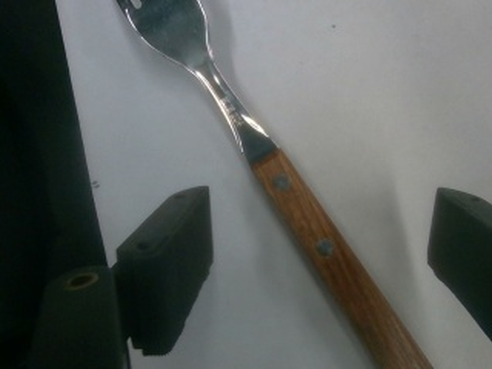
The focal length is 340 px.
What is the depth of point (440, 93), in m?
0.127
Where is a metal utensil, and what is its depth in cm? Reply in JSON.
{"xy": [169, 20], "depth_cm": 12.3}
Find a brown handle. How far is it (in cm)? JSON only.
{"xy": [395, 351], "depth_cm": 11.0}
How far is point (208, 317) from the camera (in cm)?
12.8
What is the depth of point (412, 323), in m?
0.126
